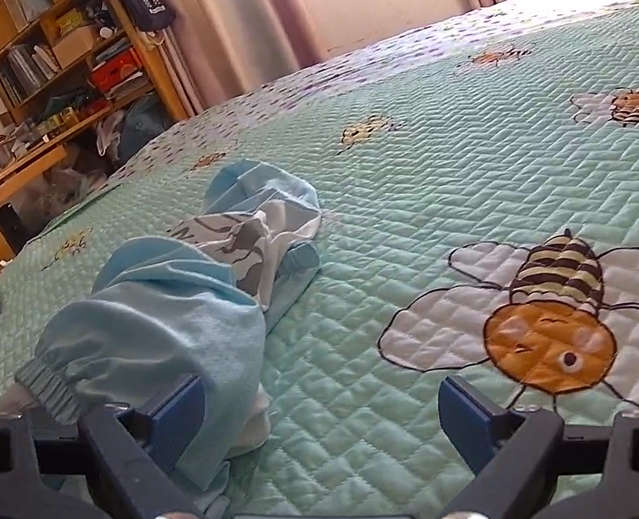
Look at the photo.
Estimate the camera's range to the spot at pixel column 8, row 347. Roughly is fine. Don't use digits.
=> Fifty-three centimetres
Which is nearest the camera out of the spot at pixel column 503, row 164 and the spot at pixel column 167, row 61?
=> The spot at pixel column 503, row 164
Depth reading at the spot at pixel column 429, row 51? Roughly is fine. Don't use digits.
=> One hundred seven centimetres
